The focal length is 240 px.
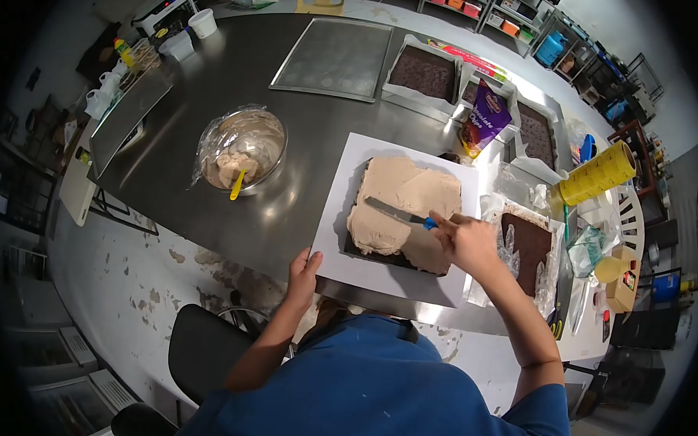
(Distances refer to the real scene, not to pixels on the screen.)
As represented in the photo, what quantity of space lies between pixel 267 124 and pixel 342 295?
0.475 m

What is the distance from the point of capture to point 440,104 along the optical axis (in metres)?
0.547

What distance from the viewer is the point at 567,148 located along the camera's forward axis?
623 millimetres

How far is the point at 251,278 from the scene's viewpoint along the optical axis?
122.2cm

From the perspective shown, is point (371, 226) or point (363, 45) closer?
point (371, 226)

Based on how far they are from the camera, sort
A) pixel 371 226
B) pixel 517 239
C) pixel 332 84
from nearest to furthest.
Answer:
1. pixel 371 226
2. pixel 517 239
3. pixel 332 84

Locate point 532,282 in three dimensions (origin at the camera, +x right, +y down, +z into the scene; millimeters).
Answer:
(505, 175, 495)

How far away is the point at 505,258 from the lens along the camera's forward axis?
487 millimetres

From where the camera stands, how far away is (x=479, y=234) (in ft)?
1.002

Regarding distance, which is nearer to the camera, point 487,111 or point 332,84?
point 487,111

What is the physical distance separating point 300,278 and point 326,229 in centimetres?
10.5

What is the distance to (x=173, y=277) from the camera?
121.4 centimetres

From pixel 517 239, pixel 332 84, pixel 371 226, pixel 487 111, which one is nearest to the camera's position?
pixel 371 226

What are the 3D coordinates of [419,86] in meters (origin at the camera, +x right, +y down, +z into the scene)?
(0.213, -0.402, 0.624)

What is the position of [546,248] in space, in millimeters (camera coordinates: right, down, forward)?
(568, 87, 505)

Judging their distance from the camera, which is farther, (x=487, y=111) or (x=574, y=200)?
(x=574, y=200)

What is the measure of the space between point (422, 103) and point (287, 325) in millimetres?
610

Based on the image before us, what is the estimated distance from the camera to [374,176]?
431 millimetres

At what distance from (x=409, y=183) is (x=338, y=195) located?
136 millimetres

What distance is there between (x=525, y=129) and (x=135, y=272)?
237.3cm

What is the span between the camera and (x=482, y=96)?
0.459m

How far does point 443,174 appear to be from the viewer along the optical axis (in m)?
0.434

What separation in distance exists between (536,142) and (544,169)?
5.38 inches
